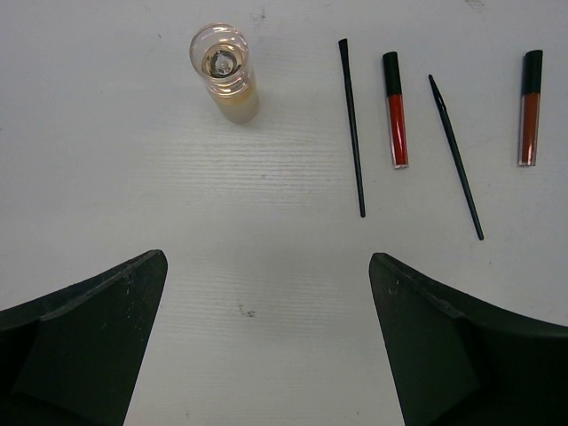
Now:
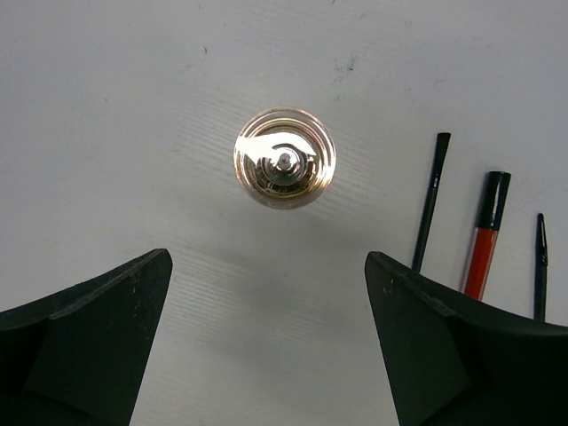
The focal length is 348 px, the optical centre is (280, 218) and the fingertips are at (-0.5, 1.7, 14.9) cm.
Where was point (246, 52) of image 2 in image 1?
[188, 29]
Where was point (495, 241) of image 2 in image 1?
[402, 102]
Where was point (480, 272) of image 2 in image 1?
[399, 127]
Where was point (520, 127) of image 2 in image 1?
[394, 18]
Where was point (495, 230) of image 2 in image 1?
[399, 93]
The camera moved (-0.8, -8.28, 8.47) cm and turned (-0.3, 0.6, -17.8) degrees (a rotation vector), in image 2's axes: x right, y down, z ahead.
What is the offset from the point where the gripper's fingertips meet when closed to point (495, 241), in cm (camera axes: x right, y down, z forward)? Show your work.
Same point in image 1: (402, 102)
Lens distortion: small
Corrected for the turn = (402, 102) rotated by (0.3, -0.6, 17.8) degrees = (428, 143)
Disparity in y = 143 - 241 = -98 px
Pixels from centre = 143 - 218 = -75 px
Depth = (focal length * move down - pixels from centre * move ahead) / disparity = (348 * (-8.28) - (-75) * 8.47) / (-98) = (-2881.44 - (-635.25)) / (-98) = -2246.19 / (-98) = 22.9 cm
Right of the camera ~ 14.4 cm
Down from the camera ~ 1.5 cm
Offset = (right, down, depth) - fingertips = (14.4, 1.5, 22.9) - (-0.5, 1.7, 14.9) = (14.9, -0.2, 8.0) cm
Between the fingers? no
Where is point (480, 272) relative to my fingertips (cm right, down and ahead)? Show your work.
Same point in image 1: (399, 127)
Lens distortion: small
Corrected for the turn = (399, 127) rotated by (0.3, -0.6, 17.8) degrees = (417, 166)
Disparity in y = 166 - 272 = -106 px
Pixels from centre = 166 - 218 = -52 px
Depth = (focal length * move down - pixels from centre * move ahead) / disparity = (348 * (-8.28) - (-52) * 8.47) / (-106) = (-2881.44 - (-440.44)) / (-106) = -2441 / (-106) = 23.0 cm
Right of the camera ~ 13.4 cm
Down from the camera ~ 3.6 cm
Offset = (right, down, depth) - fingertips = (13.4, 3.6, 23.0) - (-0.5, 1.7, 14.9) = (13.9, 1.9, 8.1) cm
Between the fingers? no
